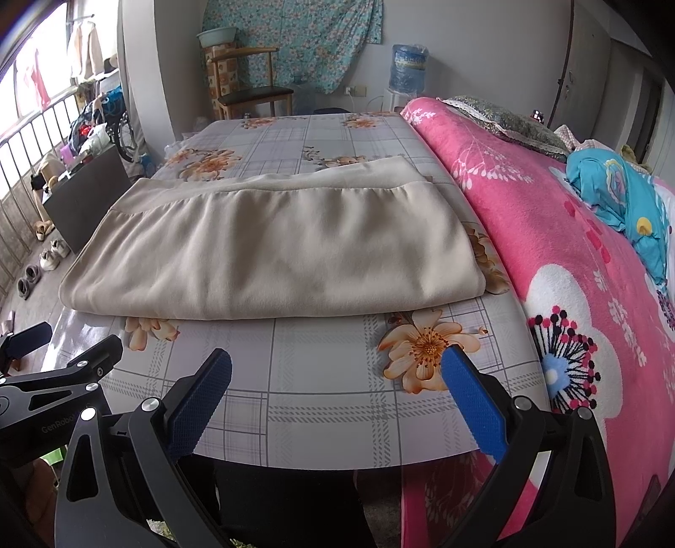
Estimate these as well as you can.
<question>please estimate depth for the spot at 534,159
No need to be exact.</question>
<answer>478mm</answer>
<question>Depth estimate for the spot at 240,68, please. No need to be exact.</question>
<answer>1381mm</answer>
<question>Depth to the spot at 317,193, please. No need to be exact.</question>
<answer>271mm</answer>
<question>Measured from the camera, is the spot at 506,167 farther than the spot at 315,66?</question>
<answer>nope</answer>
